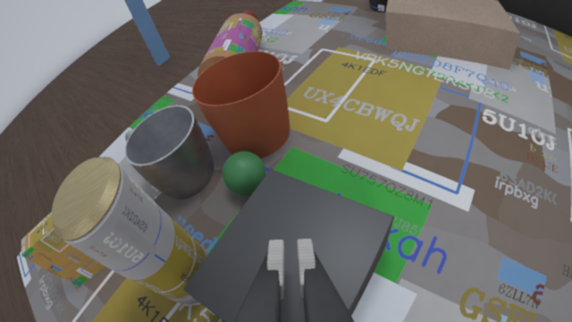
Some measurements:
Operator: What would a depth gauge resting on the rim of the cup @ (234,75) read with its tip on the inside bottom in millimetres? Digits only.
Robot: 76
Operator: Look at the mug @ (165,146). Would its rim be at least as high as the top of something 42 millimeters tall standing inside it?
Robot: yep
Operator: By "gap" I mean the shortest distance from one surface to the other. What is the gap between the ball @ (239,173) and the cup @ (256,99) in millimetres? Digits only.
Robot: 10
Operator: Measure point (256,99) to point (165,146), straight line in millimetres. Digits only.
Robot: 134
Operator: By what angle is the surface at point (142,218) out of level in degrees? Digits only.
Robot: 90
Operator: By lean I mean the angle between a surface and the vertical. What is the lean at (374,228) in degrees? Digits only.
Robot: 90
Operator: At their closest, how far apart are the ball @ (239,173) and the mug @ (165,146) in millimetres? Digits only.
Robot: 22
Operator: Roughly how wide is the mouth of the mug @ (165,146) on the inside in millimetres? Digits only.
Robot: 74
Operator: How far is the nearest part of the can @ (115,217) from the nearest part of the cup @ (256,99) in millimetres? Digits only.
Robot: 96
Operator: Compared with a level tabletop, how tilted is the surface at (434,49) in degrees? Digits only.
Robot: 90
